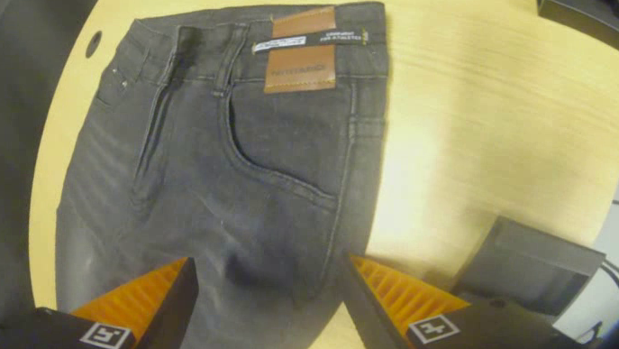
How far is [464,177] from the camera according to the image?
136mm

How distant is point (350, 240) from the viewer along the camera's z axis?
148 mm

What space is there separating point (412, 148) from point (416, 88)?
3.8 cm

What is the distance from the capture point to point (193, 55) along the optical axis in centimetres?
17.8

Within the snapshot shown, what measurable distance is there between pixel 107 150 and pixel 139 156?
0.069 meters

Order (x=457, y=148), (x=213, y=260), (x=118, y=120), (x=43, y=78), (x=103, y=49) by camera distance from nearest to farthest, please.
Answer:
(x=457, y=148), (x=213, y=260), (x=118, y=120), (x=103, y=49), (x=43, y=78)

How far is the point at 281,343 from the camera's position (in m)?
0.154

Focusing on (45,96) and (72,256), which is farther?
(45,96)

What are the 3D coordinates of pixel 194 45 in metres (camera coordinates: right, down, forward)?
(-0.081, -0.105, 0.175)

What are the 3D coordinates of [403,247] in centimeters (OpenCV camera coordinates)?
(5.1, 4.5, 14.6)

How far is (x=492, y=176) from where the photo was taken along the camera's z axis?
129 mm

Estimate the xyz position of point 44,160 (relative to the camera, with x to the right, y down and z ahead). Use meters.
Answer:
(-0.541, -0.014, 0.404)

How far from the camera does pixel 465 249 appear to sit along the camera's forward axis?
0.432ft

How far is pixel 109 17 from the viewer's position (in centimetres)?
33.3

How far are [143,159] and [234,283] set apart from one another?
0.438 feet

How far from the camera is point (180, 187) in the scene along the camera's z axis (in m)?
0.186

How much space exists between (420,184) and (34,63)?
32.49 inches

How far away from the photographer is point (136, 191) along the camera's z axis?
0.204 meters

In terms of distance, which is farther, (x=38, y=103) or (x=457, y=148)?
(x=38, y=103)

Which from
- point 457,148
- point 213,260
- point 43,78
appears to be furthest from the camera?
point 43,78

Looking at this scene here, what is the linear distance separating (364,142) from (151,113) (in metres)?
0.164

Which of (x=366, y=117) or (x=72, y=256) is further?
(x=72, y=256)

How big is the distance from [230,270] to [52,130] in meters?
0.531
